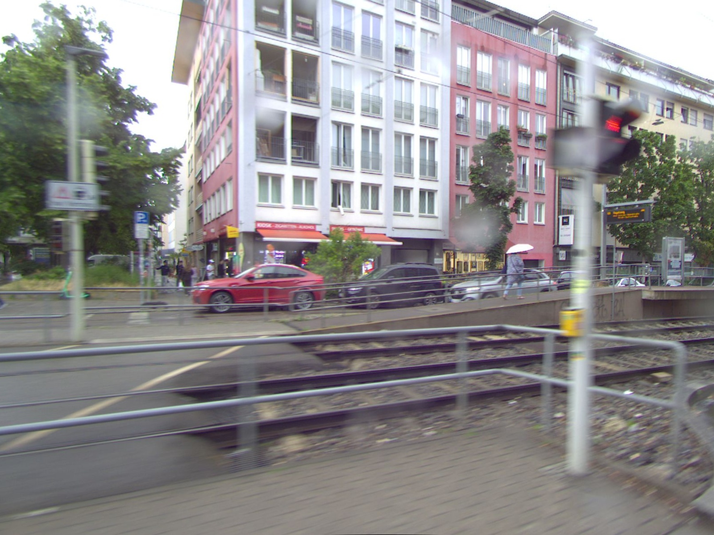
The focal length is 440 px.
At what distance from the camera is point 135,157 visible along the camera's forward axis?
2181cm

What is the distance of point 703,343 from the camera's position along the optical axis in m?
9.93

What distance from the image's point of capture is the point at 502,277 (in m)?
14.3

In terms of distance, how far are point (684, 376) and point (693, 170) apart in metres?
41.7

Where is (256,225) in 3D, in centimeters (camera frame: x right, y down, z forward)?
(-465, -187, 2094)

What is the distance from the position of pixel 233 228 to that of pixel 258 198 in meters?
1.86

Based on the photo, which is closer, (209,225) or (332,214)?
(332,214)

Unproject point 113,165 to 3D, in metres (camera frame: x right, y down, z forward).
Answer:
(-11.00, -4.43, 20.76)

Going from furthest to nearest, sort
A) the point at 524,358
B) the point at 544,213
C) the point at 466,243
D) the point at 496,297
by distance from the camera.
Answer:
1. the point at 544,213
2. the point at 466,243
3. the point at 496,297
4. the point at 524,358

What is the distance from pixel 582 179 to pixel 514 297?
11.7 meters

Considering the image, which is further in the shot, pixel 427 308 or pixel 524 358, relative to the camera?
pixel 427 308

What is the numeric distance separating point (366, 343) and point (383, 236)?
1351 cm

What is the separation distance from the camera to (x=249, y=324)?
413 inches

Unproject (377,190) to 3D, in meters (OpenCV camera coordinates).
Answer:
(1.16, -4.07, 24.19)

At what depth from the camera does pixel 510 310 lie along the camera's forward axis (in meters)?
12.9

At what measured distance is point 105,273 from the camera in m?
20.9

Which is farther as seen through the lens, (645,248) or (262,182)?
(645,248)

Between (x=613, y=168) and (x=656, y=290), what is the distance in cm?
1548

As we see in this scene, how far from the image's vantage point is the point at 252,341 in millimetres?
8393

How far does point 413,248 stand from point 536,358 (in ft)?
64.7

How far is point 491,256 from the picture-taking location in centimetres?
2341

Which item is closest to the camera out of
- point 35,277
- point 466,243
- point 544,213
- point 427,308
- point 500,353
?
point 500,353

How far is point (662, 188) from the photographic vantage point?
28687mm
